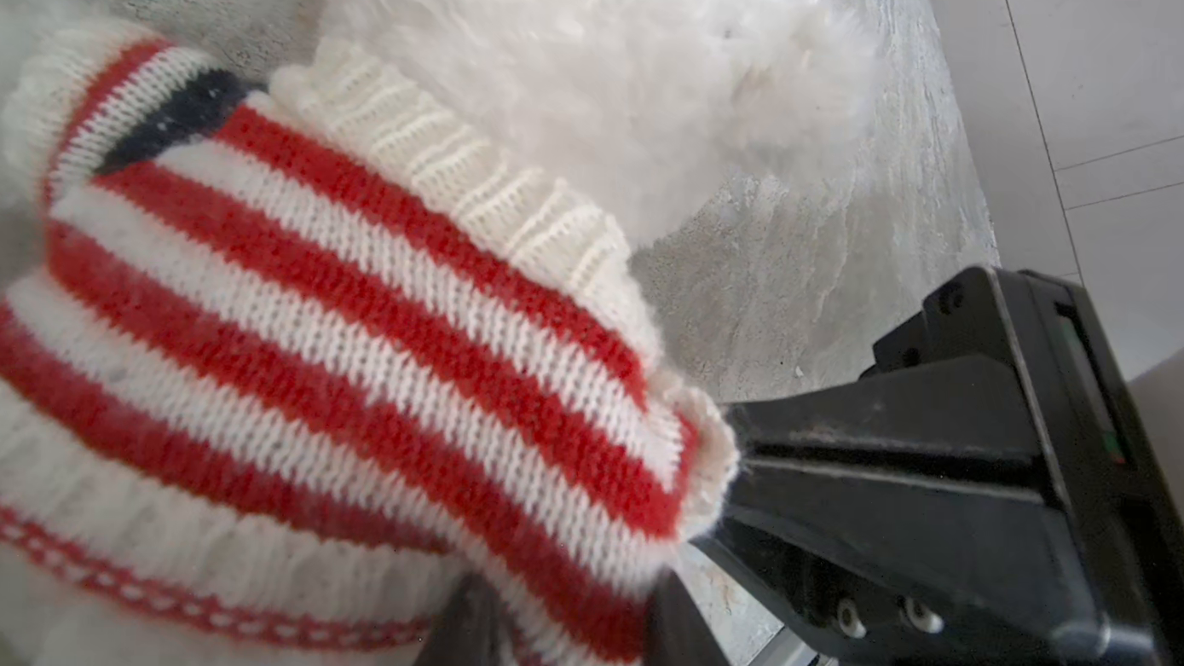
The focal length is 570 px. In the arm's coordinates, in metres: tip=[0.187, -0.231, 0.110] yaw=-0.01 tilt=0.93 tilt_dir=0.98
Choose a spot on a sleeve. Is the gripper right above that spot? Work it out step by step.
Sleeve: pixel (114, 95)
Going straight down, the gripper lands at: (561, 603)
Error right in the picture ≈ -0.072 m
Error up in the picture ≈ 0.082 m
Picture right, in the arm's axes = (cos(yaw), sin(yaw)) = (cos(-0.01), sin(-0.01)) = (1.000, -0.010)
Picture up, in the arm's axes = (-sin(yaw), cos(yaw)) = (0.010, 1.000)
Move = error right * picture right + error up * picture up = -0.072 * (1.000, -0.010) + 0.082 * (0.010, 1.000) = (-0.071, 0.083) m
New position = tip + move = (0.187, -0.231) + (-0.071, 0.083) = (0.116, -0.148) m
Length of the move = sqrt((-0.071)^2 + 0.083^2) = 0.109 m
Lined up (within 0.02 m)? 0.109 >= 0.02, so no
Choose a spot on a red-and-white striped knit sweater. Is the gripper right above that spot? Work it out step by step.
Red-and-white striped knit sweater: pixel (319, 386)
Going straight down, the gripper lands at: (561, 603)
Error right in the picture ≈ -0.038 m
Error up in the picture ≈ 0.032 m
Picture right, in the arm's axes = (cos(yaw), sin(yaw)) = (cos(-0.01), sin(-0.01)) = (1.000, -0.010)
Picture up, in the arm's axes = (-sin(yaw), cos(yaw)) = (0.010, 1.000)
Move = error right * picture right + error up * picture up = -0.038 * (1.000, -0.010) + 0.032 * (0.010, 1.000) = (-0.038, 0.032) m
New position = tip + move = (0.187, -0.231) + (-0.038, 0.032) = (0.149, -0.199) m
Length of the move = sqrt((-0.038)^2 + 0.032^2) = 0.050 m
Lined up (within 0.02 m)? 0.050 >= 0.02, so no
